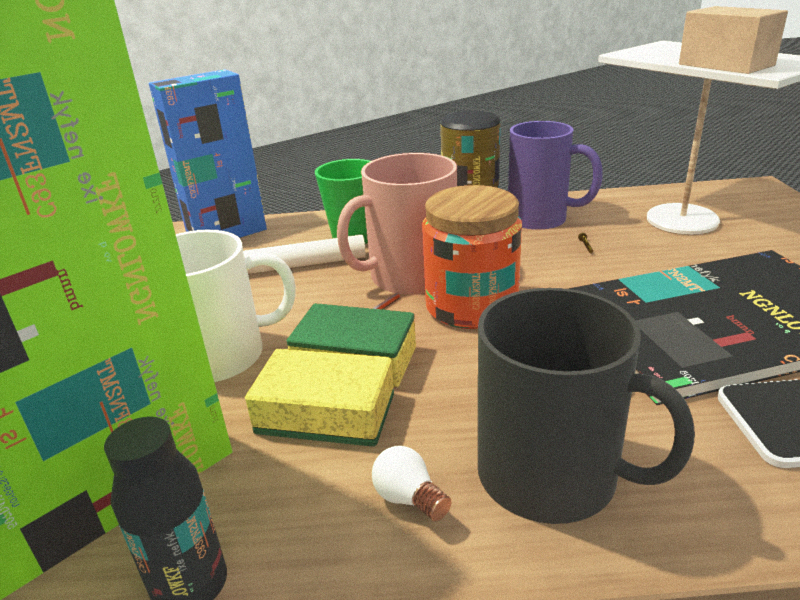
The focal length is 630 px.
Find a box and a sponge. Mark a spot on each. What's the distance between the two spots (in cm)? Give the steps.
Box: pixel (210, 152), depth ≈ 69.3 cm
Sponge: pixel (357, 334), depth ≈ 49.8 cm
Offset across the image ≈ 25.6 cm
Depth offset = 69.3 - 49.8 = 19.5 cm
Straight-line distance = √(offset across the image² + depth offset²) = √(25.6² + 19.5²) = 32.2 cm
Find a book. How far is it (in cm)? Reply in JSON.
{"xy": [714, 321], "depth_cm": 52.4}
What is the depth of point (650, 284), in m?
0.581
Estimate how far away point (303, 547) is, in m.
0.371
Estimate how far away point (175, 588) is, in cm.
32.6
